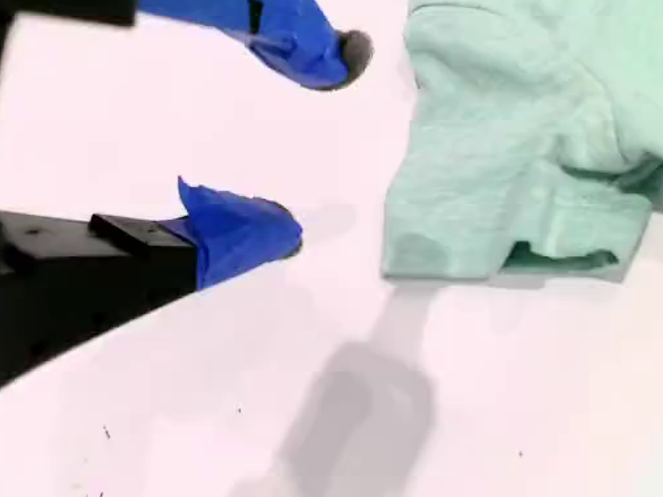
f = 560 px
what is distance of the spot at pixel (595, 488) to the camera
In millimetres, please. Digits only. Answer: 126
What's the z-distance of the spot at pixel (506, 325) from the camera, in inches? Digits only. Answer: 6.1
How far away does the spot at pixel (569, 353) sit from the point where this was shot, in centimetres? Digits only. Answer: 14.1
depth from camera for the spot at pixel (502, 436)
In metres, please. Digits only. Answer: 0.144
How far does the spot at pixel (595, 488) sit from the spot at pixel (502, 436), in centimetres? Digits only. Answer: 2.4
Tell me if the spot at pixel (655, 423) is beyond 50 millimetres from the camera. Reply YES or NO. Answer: YES
